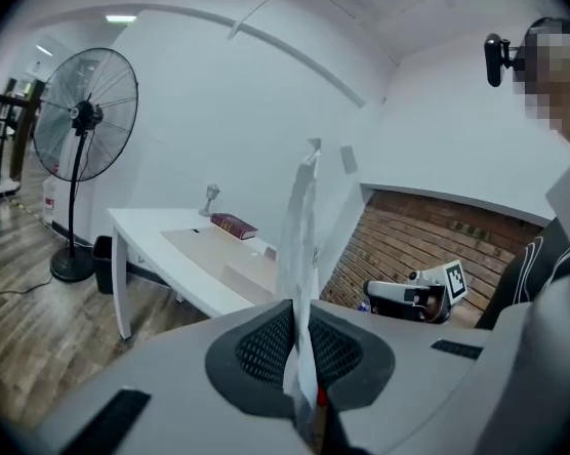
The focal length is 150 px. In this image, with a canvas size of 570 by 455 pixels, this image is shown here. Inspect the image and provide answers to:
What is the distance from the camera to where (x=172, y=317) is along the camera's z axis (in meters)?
0.84

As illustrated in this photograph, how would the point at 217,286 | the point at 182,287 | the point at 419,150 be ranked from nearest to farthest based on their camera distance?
the point at 182,287
the point at 217,286
the point at 419,150

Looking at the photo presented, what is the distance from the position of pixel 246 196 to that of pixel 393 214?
1.03m

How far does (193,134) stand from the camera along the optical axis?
2.758 ft

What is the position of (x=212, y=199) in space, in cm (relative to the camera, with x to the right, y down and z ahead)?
(-40.6, -15.8, 81.9)

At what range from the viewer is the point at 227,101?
83.2 centimetres

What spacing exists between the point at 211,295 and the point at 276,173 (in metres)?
0.93

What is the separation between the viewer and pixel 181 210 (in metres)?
0.73

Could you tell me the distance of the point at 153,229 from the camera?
1.456ft

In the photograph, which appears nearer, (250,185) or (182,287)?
(182,287)

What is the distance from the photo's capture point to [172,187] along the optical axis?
0.90 m

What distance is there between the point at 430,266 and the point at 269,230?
105.8 cm

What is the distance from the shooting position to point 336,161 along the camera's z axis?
1169 millimetres

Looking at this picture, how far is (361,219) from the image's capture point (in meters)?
1.19

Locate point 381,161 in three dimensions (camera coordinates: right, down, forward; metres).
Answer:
(0.723, -0.496, 0.987)

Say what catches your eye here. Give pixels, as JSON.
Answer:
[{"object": "sheet", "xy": [299, 234]}]

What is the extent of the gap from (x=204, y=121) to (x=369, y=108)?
53.25 inches

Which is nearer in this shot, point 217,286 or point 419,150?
point 217,286
